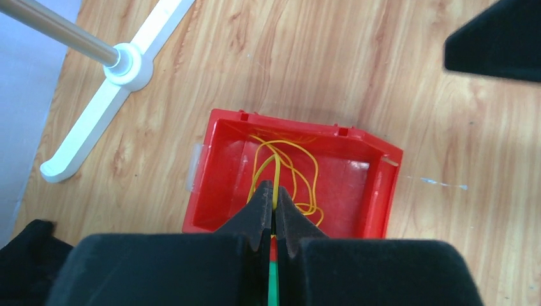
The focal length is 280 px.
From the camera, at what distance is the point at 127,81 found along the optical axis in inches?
13.87

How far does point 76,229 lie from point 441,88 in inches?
19.15

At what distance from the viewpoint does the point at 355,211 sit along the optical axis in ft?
0.95

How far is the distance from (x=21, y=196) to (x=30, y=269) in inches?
4.71

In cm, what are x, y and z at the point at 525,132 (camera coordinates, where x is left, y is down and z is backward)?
(-24.1, -2.3, -26.2)

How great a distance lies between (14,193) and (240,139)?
0.36 meters

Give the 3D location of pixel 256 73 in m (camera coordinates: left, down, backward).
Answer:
(0.024, -0.100, -0.337)

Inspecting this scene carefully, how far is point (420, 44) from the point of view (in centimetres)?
29.5

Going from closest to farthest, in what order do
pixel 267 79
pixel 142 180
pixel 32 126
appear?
1. pixel 267 79
2. pixel 142 180
3. pixel 32 126

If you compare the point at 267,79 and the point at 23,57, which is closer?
the point at 267,79

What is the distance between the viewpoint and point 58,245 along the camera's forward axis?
370mm

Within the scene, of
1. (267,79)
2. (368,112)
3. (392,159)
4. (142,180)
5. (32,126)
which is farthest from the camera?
(32,126)

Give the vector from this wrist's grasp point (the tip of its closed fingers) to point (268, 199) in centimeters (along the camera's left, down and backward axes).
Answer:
(0.2, 0.0, 3.3)

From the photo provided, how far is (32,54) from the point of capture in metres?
0.38

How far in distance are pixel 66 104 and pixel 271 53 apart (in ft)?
1.04

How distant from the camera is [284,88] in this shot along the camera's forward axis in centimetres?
32.6

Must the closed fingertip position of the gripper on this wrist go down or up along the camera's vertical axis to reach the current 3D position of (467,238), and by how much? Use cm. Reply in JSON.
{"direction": "down", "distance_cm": 6.1}

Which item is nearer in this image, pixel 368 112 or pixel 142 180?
pixel 368 112

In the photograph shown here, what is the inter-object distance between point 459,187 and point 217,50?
318 millimetres

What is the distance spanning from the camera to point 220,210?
29.3 cm

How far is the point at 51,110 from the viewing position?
1.345 ft

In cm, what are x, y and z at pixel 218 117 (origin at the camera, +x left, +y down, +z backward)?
(5.3, -3.5, -25.6)

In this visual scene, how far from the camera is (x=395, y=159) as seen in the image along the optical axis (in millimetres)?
251

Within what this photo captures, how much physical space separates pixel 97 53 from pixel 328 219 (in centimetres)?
31.8

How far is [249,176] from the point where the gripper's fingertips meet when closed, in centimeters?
17.4

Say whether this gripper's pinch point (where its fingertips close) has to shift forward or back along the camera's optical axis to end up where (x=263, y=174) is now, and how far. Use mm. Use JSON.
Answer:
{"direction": "forward", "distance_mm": 168}

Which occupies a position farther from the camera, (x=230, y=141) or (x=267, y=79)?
(x=267, y=79)
